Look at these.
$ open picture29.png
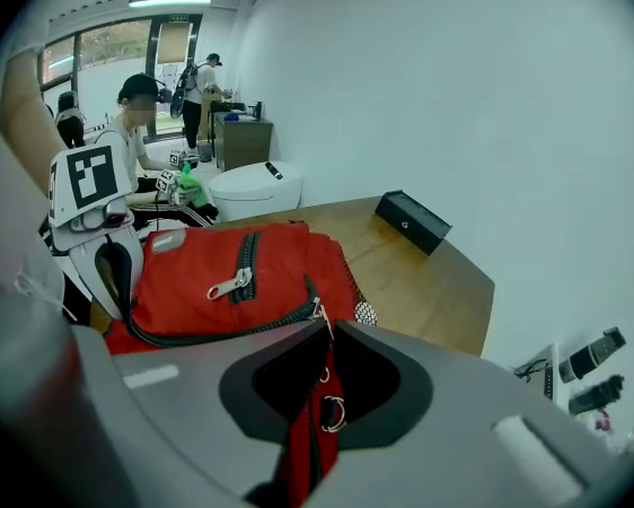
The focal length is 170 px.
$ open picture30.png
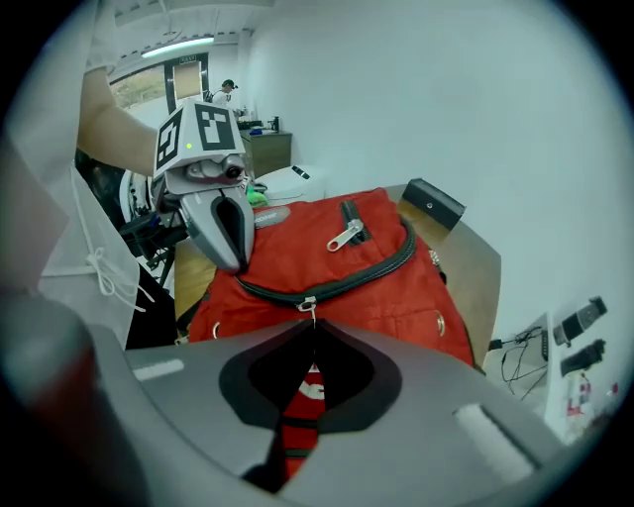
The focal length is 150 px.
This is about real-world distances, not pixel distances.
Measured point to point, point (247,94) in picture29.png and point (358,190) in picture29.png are 2344 millimetres apart.
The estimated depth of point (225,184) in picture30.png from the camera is 169 millimetres.
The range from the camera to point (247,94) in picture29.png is 1716 millimetres.
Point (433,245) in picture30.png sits 384 millimetres from the camera.
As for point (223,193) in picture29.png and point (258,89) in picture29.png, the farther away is point (258,89) in picture29.png.
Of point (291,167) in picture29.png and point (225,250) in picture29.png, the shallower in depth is point (225,250) in picture29.png.
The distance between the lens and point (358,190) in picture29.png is 837 millimetres.
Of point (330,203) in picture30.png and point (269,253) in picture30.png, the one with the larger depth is point (330,203) in picture30.png.
